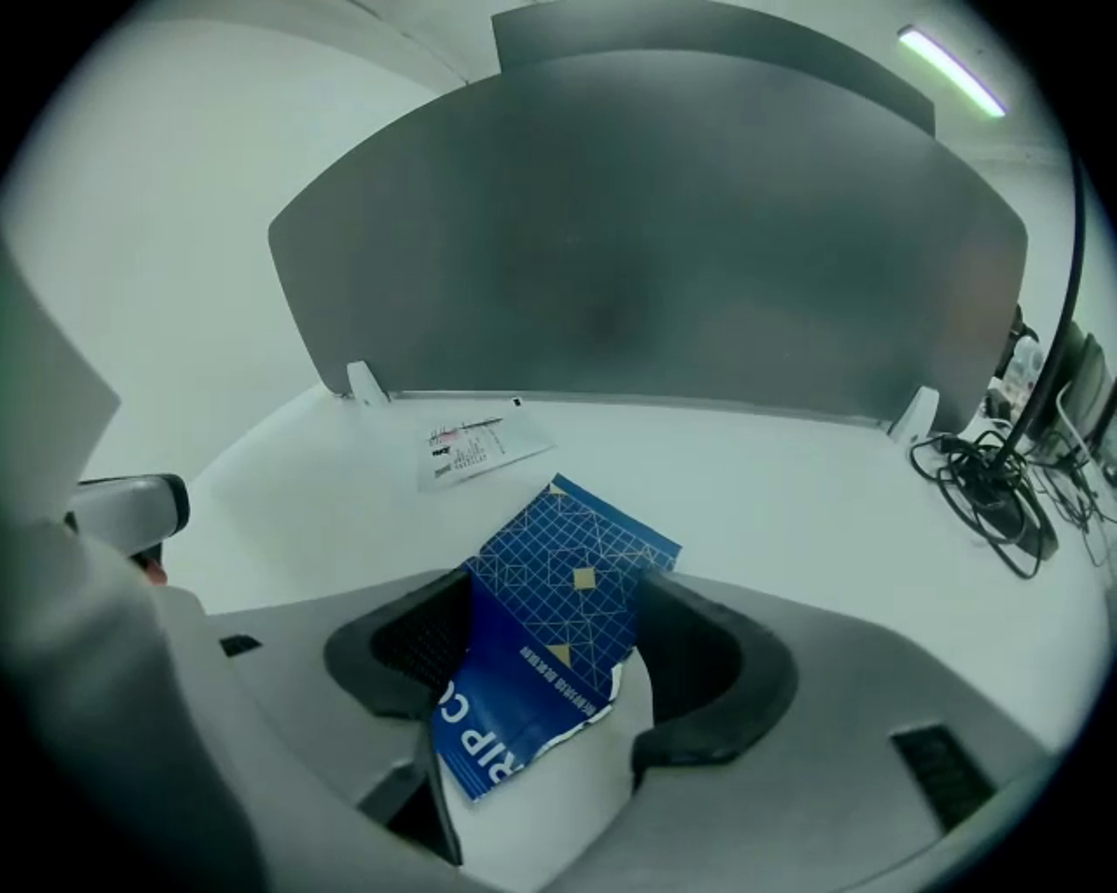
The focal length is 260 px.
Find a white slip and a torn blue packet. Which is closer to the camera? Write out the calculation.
White slip: at (468, 450), depth ≈ 18.4 cm
Torn blue packet: at (569, 565), depth ≈ 10.5 cm
Comparison: 10.5 < 18.4
Closer: torn blue packet
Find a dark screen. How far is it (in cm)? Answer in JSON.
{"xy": [664, 227], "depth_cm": 12.4}
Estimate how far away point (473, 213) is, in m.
0.140
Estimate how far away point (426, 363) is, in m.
0.230
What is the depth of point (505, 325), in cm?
19.0
